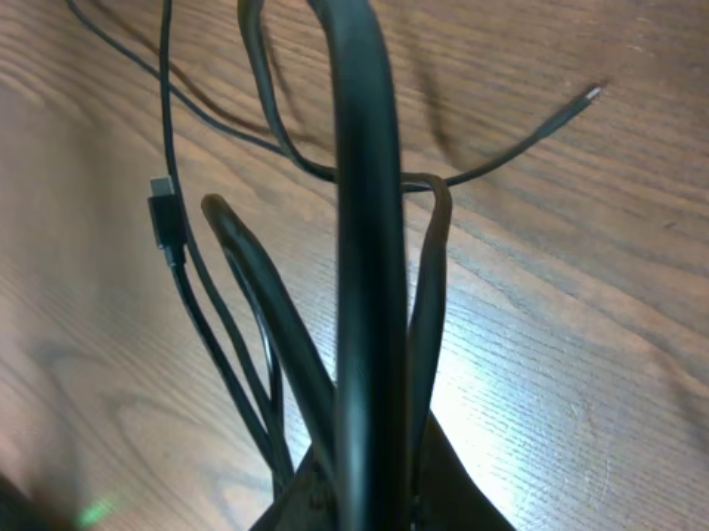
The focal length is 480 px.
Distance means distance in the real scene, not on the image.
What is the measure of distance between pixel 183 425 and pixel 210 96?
246mm

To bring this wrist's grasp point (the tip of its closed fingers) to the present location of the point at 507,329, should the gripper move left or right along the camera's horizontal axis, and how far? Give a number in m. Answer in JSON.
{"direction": "right", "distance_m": 0.080}

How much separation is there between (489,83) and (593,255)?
0.339 feet

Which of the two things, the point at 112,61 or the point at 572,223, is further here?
the point at 112,61

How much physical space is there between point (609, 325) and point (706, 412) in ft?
0.193

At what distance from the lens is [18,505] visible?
483 millimetres

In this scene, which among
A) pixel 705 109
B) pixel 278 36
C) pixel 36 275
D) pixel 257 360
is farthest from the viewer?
pixel 36 275

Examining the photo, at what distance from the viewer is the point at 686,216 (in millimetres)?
217

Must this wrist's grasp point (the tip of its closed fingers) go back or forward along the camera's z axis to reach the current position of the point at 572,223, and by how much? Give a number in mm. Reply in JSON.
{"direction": "forward", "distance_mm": 143}

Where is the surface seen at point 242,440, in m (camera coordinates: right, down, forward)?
(-0.081, 0.127, 0.350)

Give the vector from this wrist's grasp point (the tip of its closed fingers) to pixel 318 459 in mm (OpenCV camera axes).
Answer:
(-8, -7, -28)

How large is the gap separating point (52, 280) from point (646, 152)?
0.451 metres

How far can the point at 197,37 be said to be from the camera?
12.73 inches

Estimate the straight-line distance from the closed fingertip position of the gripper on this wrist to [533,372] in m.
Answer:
0.187

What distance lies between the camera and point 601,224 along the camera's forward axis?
9.15 inches

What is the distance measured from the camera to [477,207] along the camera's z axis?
0.845 ft

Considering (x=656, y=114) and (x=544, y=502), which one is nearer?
(x=656, y=114)

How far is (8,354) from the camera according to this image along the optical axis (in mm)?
464

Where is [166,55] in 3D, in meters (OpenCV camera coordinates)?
(-0.131, -0.147, 0.336)

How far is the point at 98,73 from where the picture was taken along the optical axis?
0.367 m

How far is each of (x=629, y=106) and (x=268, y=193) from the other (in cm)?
21.0

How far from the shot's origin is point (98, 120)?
0.373 metres

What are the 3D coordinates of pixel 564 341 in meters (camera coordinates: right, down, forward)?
(0.110, 0.040, 0.247)

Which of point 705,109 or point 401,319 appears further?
point 705,109

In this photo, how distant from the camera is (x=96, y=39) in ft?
1.193

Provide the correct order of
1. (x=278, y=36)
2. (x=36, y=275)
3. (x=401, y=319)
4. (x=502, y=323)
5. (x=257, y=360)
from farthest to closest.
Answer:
1. (x=36, y=275)
2. (x=257, y=360)
3. (x=278, y=36)
4. (x=502, y=323)
5. (x=401, y=319)

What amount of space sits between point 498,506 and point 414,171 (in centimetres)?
19.8
